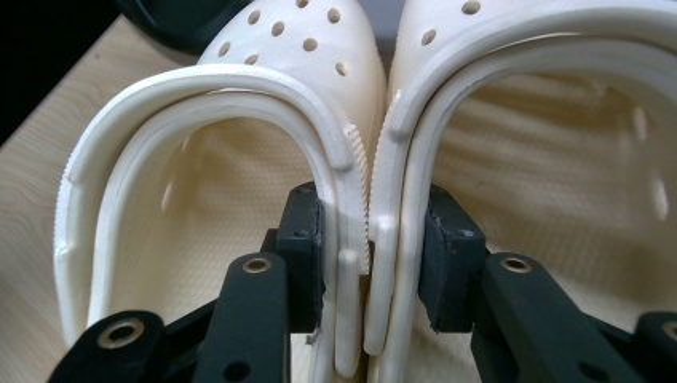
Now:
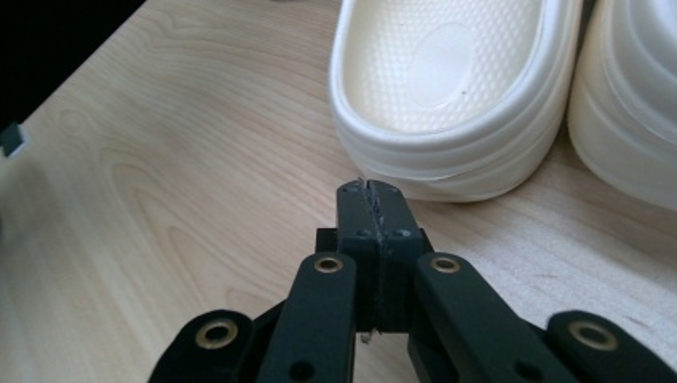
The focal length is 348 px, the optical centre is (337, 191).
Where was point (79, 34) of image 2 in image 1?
[0, 109]
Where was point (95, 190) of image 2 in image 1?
[41, 259]
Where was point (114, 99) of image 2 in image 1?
[49, 170]
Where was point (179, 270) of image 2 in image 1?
hidden
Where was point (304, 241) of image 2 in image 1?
hidden
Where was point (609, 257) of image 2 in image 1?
hidden
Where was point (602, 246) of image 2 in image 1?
hidden
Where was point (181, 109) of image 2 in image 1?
hidden
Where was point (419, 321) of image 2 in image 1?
on the gripper
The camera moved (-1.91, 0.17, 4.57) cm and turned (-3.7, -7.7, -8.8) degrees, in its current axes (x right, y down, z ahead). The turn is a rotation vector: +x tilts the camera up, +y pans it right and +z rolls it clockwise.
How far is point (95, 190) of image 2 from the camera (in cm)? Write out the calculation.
Same point in image 1: (41, 259)
Lens distortion: small
Without the rotation = (41, 259) rotated by (3.7, 7.7, 8.8) degrees = (111, 193)
Disparity in x = 111 − 95 = 16 px
Pixels from centre = 111 − 337 = -226 px
Depth = (focal length × move right − pixels from centre × move ahead) ÷ disparity = (348 × (-1.91) − (-226) × 4.57) ÷ 16 = (-664.68 − (-1032.82)) ÷ 16 = 368.14 ÷ 16 = 23.0 cm
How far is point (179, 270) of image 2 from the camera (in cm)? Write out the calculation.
Same point in image 1: hidden, so can't triangulate
Depth ≈ 17.7 cm
